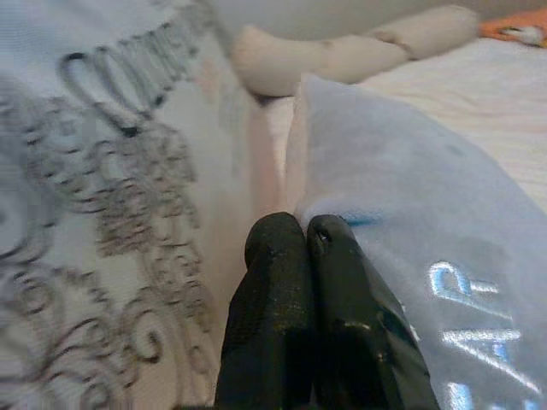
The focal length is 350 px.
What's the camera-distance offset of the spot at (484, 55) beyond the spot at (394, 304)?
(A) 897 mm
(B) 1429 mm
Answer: (A) 897 mm
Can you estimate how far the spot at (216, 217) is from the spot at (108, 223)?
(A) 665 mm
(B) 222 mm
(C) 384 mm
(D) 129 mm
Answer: (D) 129 mm
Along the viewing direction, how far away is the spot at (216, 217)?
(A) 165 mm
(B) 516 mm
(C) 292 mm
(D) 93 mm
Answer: (C) 292 mm
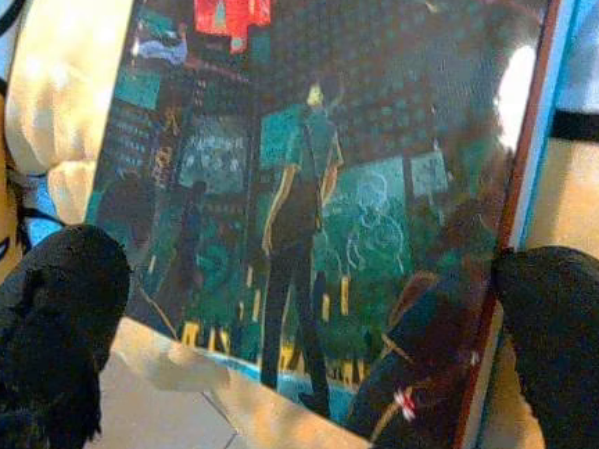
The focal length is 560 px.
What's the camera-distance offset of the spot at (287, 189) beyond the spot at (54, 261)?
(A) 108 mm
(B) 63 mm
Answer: (B) 63 mm
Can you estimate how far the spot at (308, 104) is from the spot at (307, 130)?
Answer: 7 mm.
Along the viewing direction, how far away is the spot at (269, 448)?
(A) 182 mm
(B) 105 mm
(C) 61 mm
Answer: (A) 182 mm
